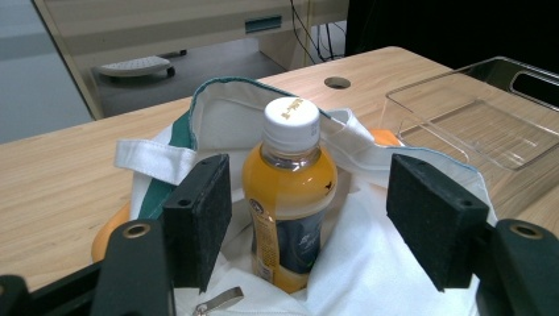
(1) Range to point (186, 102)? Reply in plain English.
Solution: Along the camera's viewing axis, point (186, 102) is 18.5 inches out.
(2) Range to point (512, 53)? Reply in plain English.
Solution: Along the camera's viewing axis, point (512, 53) is 45.7 inches out.
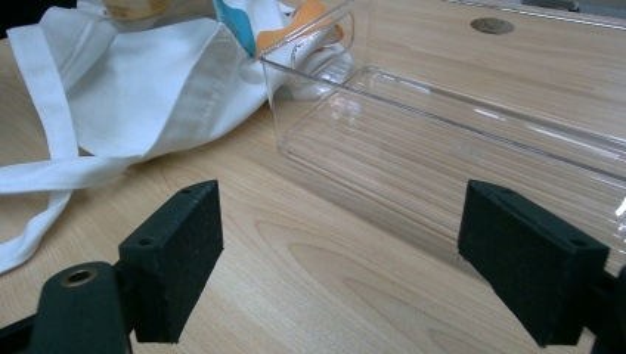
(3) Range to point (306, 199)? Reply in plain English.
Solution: Along the camera's viewing axis, point (306, 199) is 8.7 inches out.
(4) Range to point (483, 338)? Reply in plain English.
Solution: Along the camera's viewing axis, point (483, 338) is 6.1 inches out.
